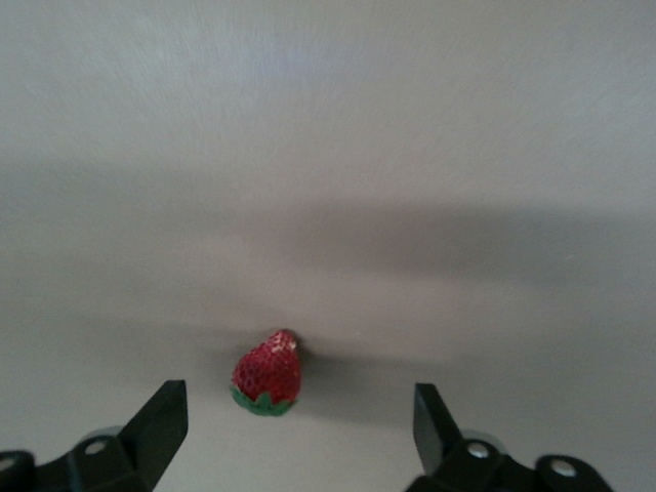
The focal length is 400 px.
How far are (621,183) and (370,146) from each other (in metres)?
0.108

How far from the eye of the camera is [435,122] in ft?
0.545

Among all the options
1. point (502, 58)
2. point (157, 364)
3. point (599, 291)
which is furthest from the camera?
point (157, 364)

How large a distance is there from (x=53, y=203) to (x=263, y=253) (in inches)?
4.06

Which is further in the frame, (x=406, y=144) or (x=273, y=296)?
(x=273, y=296)

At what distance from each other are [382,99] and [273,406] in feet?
0.464

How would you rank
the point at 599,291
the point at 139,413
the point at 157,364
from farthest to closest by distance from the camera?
the point at 157,364 → the point at 599,291 → the point at 139,413

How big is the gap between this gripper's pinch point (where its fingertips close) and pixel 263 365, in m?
0.025

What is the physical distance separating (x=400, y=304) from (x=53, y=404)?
0.644 ft

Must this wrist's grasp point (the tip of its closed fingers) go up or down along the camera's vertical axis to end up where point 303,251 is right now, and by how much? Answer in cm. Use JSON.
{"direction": "up", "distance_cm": 5.8}

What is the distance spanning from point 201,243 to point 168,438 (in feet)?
0.282

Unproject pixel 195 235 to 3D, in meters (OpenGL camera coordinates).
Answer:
(-0.064, 0.006, -0.186)

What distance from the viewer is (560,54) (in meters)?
0.156

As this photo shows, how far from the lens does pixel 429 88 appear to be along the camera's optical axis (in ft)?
0.535

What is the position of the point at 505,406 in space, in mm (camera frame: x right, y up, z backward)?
(88, -80, -198)

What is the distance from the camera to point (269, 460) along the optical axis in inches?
8.52

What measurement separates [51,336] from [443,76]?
22.9 cm

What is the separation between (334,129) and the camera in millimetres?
170

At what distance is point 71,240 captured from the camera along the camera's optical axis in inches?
7.51

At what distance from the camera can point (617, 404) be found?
0.636 feet

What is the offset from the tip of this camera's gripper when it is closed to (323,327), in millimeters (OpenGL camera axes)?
(7, 21, -30)

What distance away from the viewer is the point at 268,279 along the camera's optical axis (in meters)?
0.189

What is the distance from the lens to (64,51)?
16.9cm

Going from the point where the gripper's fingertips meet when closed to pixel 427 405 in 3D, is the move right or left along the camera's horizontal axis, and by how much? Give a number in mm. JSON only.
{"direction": "right", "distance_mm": 43}

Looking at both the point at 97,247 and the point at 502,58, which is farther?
the point at 97,247

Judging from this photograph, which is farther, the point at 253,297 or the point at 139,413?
the point at 253,297

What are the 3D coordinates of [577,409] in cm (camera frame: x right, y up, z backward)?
(12.3, -8.1, -19.6)
